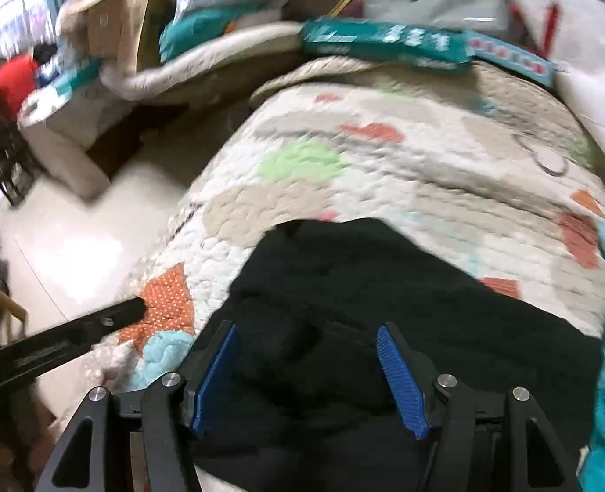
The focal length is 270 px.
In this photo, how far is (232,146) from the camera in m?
0.343

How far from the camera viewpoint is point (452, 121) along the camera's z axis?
0.343 metres

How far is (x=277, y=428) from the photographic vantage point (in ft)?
0.506

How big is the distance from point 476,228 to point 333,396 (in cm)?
21.3

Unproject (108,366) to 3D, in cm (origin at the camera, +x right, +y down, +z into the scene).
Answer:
(-18.1, 10.9, 18.3)

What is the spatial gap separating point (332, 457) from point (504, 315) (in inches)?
6.84

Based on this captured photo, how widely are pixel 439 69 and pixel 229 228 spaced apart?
0.441 m

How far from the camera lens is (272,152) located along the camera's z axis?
31.7cm

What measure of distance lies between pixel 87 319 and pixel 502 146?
0.516 metres

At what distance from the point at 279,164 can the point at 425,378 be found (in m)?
0.275

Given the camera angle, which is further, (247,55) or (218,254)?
(247,55)

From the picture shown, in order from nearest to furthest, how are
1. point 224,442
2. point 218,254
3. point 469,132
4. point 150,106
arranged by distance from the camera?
point 224,442
point 218,254
point 469,132
point 150,106

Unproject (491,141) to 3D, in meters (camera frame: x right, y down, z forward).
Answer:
(0.283, -0.160, 0.309)

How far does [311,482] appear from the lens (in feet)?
0.422

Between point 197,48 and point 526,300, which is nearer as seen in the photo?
point 526,300

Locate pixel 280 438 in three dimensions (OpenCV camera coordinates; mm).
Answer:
(-16, 132, 150)

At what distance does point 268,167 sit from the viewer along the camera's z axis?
301 mm

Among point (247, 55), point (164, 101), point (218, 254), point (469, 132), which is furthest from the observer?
point (164, 101)

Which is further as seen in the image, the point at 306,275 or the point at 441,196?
the point at 441,196

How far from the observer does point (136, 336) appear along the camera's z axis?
0.199 meters

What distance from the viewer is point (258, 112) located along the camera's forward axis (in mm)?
395

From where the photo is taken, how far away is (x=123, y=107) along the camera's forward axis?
839 mm

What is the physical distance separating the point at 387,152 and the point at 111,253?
0.846 m
